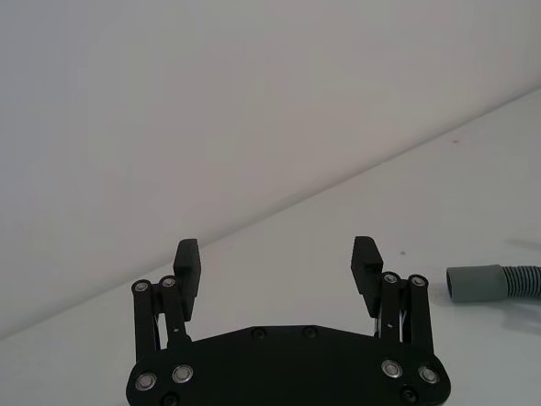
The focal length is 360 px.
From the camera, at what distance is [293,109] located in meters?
0.41

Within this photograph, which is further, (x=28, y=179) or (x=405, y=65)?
(x=405, y=65)

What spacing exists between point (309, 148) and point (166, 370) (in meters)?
0.38

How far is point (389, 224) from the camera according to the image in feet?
1.26

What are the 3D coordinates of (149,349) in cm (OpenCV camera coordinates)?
(-3.9, 4.8, 11.6)

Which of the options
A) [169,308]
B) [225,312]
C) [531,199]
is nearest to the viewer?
[169,308]

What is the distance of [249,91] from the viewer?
376mm

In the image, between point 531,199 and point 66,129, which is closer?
point 66,129

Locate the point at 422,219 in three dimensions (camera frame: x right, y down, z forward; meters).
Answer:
(0.161, 0.018, 0.385)

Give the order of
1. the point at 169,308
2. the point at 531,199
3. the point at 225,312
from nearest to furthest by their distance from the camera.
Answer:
the point at 169,308 < the point at 225,312 < the point at 531,199

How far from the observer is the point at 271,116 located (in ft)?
1.32

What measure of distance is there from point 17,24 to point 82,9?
48mm

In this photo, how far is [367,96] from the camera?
473 millimetres

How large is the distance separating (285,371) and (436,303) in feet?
0.77

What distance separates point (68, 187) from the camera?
0.34 metres

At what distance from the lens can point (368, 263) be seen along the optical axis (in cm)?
15.0

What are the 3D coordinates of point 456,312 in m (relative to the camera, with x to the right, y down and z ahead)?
(0.145, 0.086, 0.281)

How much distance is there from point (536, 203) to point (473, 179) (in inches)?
2.91

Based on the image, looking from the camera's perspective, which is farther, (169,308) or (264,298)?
(264,298)

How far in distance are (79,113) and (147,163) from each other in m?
0.08

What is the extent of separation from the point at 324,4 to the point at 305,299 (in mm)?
302

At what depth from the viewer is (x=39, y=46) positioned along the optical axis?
11.01 inches

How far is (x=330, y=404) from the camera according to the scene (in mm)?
90
